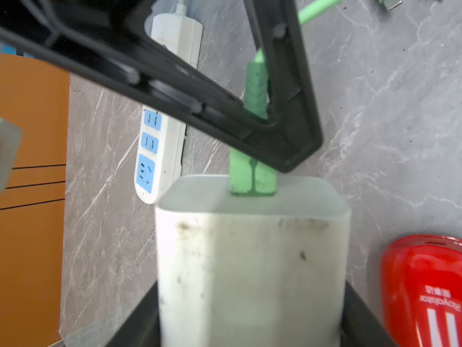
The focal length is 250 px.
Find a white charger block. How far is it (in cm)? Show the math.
Pixel: (253, 256)
Opposite edges: (158, 269), (346, 269)
Size in pixels = 346 - 158 = 188 px
Physical size ≈ 5.0 cm
Distance from the camera = focal length · physical size / size in pixels = 250 · 5.0 / 188 = 6.6 cm
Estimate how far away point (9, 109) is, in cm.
46.5
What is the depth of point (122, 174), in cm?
36.7
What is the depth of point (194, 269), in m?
0.064
